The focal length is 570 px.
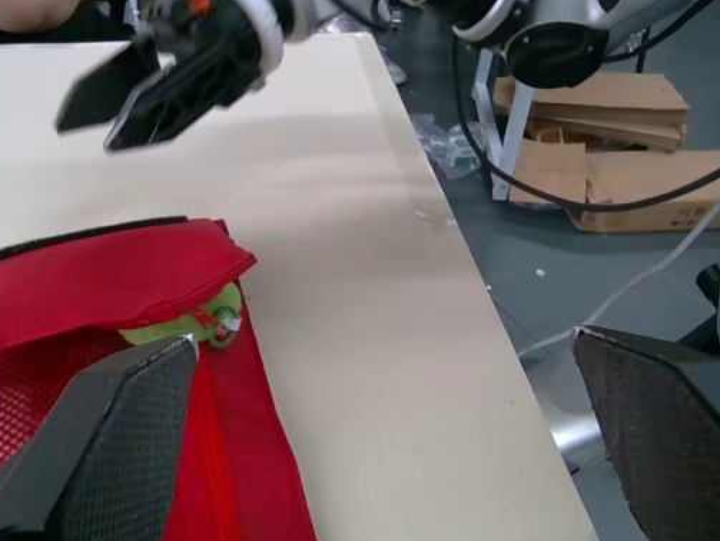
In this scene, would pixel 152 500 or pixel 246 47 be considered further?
pixel 246 47

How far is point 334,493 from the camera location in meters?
0.257

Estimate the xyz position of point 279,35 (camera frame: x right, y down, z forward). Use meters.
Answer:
(-0.043, -0.125, 0.302)

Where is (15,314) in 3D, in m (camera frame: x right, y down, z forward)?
(-0.166, 0.021, 0.260)

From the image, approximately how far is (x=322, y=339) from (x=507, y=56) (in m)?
0.222

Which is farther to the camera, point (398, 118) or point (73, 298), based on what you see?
point (398, 118)

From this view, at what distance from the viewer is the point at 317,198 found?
16.39 inches

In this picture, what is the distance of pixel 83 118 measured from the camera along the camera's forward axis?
1.018ft

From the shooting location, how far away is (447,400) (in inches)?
11.80

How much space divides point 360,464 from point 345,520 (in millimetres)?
28

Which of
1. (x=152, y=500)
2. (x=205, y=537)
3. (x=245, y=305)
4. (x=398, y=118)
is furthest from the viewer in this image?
(x=398, y=118)

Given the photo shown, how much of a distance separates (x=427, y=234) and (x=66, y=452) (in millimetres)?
350

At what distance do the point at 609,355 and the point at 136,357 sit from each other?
7.5cm

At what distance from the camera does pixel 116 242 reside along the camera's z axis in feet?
0.976

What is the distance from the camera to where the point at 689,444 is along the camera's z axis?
0.072 m

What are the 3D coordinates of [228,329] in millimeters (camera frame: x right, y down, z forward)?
(-71, 32, 300)

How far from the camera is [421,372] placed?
0.311 m

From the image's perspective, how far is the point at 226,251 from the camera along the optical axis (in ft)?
0.952

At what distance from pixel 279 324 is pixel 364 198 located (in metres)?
0.138

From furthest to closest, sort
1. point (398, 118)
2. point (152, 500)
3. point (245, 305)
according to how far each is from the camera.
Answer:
point (398, 118), point (245, 305), point (152, 500)

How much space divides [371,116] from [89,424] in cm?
47.4

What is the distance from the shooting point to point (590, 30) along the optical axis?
1.146ft
